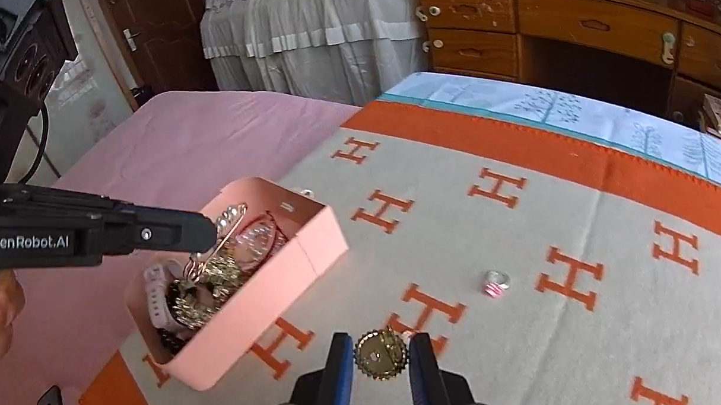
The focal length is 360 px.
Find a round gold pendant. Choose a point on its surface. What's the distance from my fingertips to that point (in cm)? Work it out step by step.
Where the fingertips would meet: at (382, 349), depth ≈ 12.9 cm
Round gold pendant: at (380, 350), depth ≈ 12.5 cm
Ahead = object depth − fingertip depth = 12.5 − 12.9 = -0.4 cm
Right of the fingertips ≈ -0.1 cm
Down from the fingertips ≈ -0.1 cm
Distance = √(ahead² + right² + down²) = √((-0.4)² + (-0.1)² + (-0.1)²) = 0.4 cm
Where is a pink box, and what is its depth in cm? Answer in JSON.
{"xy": [311, 224], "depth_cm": 26.5}
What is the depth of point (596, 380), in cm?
18.5
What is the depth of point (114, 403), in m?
0.245
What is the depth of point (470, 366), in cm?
21.5
